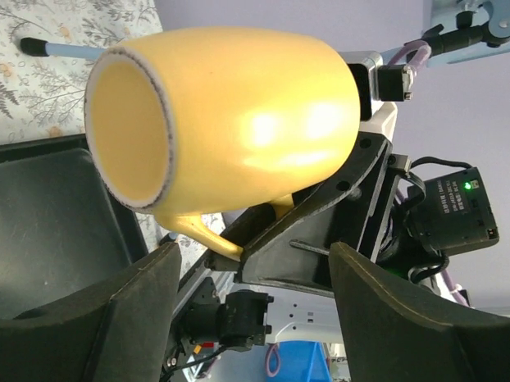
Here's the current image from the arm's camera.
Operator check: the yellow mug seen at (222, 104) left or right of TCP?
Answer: Left
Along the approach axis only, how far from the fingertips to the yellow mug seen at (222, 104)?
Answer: 1.5 cm
